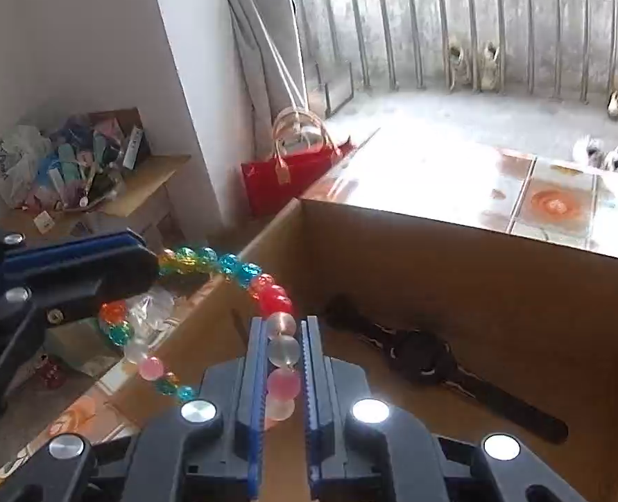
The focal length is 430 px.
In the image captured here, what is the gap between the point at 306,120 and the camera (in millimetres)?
1095

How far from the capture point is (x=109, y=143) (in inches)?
35.82

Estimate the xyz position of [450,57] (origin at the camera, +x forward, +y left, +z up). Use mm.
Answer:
(1802, -683, 906)

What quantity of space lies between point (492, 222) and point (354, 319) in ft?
0.453

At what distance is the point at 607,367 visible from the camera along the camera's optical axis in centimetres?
25.7

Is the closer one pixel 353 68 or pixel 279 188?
pixel 279 188

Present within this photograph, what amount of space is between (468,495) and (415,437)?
1.6 cm

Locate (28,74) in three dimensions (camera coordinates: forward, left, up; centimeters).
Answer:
(92.8, 78.1, 48.7)

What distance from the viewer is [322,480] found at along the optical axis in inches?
2.53

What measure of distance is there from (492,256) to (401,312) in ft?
0.299

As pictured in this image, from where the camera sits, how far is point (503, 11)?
1.560 metres

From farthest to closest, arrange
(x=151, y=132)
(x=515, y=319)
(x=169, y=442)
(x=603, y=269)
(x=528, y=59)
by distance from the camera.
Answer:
(x=528, y=59)
(x=151, y=132)
(x=515, y=319)
(x=603, y=269)
(x=169, y=442)

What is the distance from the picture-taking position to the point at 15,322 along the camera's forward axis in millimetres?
85

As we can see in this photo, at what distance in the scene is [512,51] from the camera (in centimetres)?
167.3

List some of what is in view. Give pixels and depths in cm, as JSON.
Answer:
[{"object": "black wristwatch", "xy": [427, 361], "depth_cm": 29.2}, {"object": "open cardboard box", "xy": [524, 285], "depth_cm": 27.0}]

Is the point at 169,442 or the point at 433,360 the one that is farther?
the point at 433,360

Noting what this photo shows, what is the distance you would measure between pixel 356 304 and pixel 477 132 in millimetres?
1448

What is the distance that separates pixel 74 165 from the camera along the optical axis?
2.864 feet
